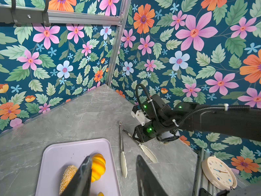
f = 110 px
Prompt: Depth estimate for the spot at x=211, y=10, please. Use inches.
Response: 17.5 inches.

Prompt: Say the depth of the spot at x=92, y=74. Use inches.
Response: 26.7 inches.

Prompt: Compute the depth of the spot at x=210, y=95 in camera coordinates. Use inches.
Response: 22.5 inches.

